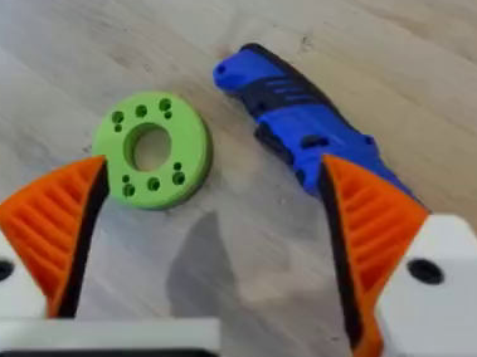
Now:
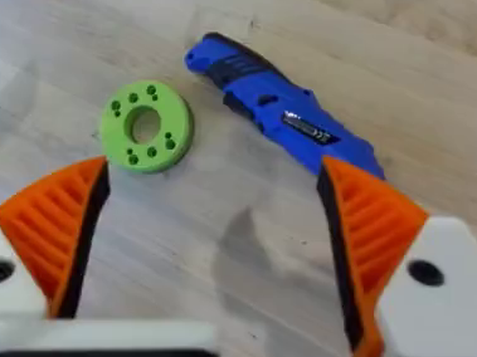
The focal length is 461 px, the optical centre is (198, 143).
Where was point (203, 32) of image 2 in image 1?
[241, 41]
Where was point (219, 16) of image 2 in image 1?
[264, 26]
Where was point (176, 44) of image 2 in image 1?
[206, 52]
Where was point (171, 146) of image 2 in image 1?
[179, 180]
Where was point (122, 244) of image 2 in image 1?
[99, 294]
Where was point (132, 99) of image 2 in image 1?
[140, 113]
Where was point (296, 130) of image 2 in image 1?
hidden
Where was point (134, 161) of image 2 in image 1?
[129, 192]
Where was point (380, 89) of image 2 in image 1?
[463, 150]
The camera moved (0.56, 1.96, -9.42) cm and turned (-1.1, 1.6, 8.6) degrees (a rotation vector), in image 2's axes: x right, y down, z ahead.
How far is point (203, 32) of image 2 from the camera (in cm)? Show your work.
Match in image 1: (241, 41)
Lens distortion: small
With the camera's turn undone = (241, 41) rotated by (1.1, -1.6, -8.6) degrees = (212, 28)
Parallax in x = 212 - 203 = 9 px, too small to triangulate
Depth by eye ~ 44.9 cm
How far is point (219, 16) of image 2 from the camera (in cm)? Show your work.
Match in image 1: (264, 26)
Lens distortion: small
With the camera's turn undone = (264, 26) rotated by (1.1, -1.6, -8.6) degrees = (232, 9)
Parallax in x = 232 - 219 = 13 px
Pixels from centre = 232 - 198 = 34 px
Depth = (focal length * move right - pixels from centre * move ahead) / parallax = (461 * 0.56 - 34 * (-9.42)) / 13 = (258.16 - (-320.28)) / 13 = 578.44 / 13 = 44.5 cm
